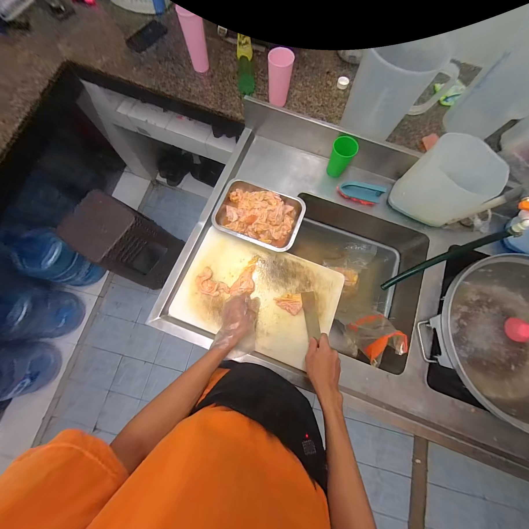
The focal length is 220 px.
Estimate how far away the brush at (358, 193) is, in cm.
71.7
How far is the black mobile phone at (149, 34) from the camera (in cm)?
87.1
